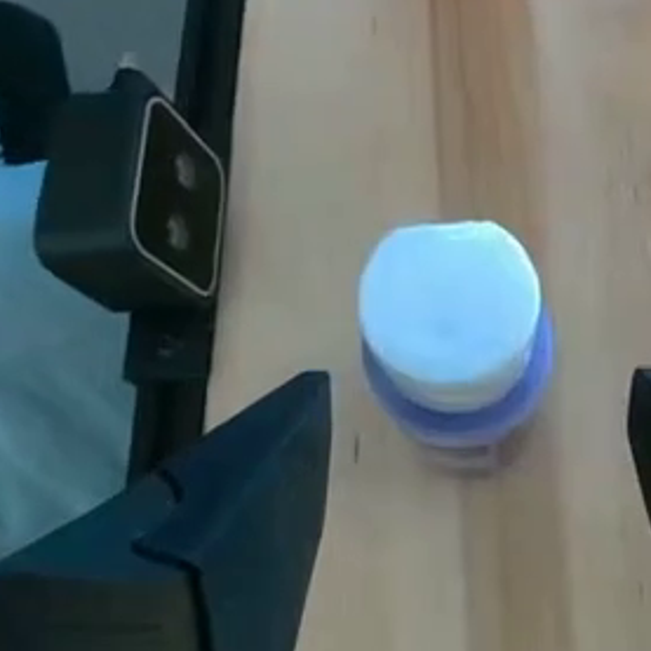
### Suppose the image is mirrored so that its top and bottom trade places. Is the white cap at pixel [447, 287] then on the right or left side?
right

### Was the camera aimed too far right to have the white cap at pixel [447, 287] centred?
no

